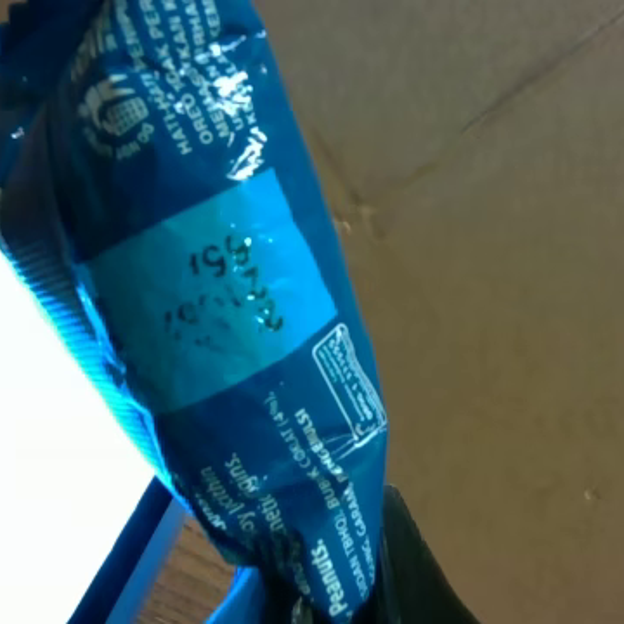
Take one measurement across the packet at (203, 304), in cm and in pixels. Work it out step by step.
Real size: about 3.6 cm
Edges: (70, 351), (340, 257)
Size in pixels = sqrt((340 - 70)^2 + (351 - 257)^2) = 286 px
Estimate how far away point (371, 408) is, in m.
0.071
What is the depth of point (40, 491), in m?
0.109
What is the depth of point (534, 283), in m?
0.216
